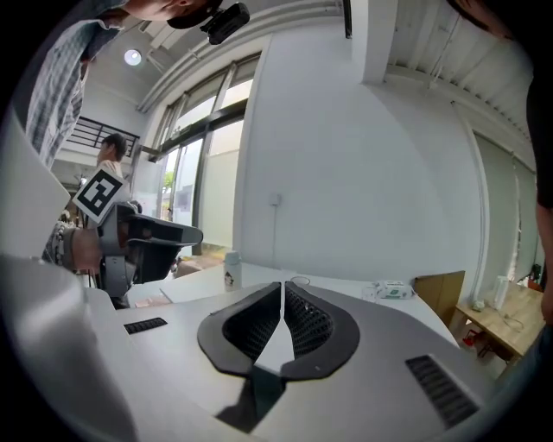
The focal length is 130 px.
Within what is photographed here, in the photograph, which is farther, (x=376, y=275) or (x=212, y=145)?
(x=212, y=145)

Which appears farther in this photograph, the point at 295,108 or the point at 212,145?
the point at 212,145

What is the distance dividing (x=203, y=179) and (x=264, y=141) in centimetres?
121.2

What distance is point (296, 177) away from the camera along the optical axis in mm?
934

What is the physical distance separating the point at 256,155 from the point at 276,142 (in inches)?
8.34

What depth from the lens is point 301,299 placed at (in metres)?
0.08

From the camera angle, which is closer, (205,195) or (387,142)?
(387,142)

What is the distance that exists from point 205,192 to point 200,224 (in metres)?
0.46

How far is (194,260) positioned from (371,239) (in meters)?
1.46

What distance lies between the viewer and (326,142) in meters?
0.86

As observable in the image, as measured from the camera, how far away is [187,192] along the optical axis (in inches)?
72.00

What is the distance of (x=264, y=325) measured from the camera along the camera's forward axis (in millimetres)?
80

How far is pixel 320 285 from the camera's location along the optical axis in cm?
62.3

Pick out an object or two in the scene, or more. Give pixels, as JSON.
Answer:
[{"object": "round light", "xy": [132, 58]}, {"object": "railing", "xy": [91, 134]}]

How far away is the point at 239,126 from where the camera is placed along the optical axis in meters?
1.55

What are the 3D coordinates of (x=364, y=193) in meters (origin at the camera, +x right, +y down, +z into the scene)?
(0.555, -0.174, 0.775)

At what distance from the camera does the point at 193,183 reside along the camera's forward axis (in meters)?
1.78

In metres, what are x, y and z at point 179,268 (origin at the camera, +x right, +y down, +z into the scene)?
(-0.877, 0.417, 0.924)
